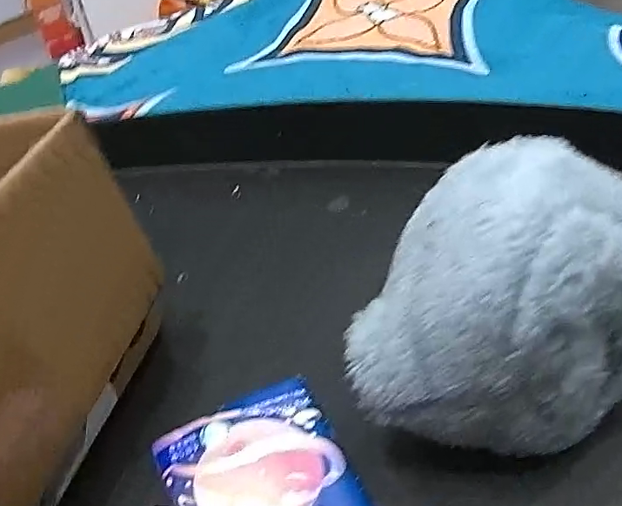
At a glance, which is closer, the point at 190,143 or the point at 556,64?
the point at 190,143

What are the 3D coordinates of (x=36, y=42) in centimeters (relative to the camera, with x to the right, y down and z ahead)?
(-98.1, -80.3, 214.3)

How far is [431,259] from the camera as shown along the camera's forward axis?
0.158 m

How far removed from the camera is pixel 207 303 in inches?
9.88

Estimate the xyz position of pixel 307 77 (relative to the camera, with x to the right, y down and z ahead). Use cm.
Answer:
(-0.2, -11.2, 40.4)

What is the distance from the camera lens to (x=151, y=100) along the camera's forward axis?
0.430 metres

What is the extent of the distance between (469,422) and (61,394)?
11.4 cm

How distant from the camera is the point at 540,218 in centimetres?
14.0

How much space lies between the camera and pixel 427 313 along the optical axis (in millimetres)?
153

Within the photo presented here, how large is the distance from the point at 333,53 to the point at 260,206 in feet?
0.590

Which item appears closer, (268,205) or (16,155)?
(16,155)

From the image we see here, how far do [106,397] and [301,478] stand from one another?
7.4 cm

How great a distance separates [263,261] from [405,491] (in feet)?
0.392

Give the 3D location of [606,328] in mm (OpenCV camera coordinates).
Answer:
(71, 16, 144)

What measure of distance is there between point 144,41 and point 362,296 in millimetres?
391

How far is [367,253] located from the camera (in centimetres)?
25.2

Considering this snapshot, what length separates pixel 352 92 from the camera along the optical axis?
37.7cm

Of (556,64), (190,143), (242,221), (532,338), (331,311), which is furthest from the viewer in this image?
(556,64)

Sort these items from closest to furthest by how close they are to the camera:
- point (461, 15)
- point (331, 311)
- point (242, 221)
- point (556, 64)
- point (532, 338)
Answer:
1. point (532, 338)
2. point (331, 311)
3. point (242, 221)
4. point (556, 64)
5. point (461, 15)

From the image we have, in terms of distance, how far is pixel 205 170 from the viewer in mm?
327

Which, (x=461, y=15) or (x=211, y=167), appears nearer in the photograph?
(x=211, y=167)

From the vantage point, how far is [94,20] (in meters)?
1.395

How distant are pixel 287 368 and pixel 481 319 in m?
0.092
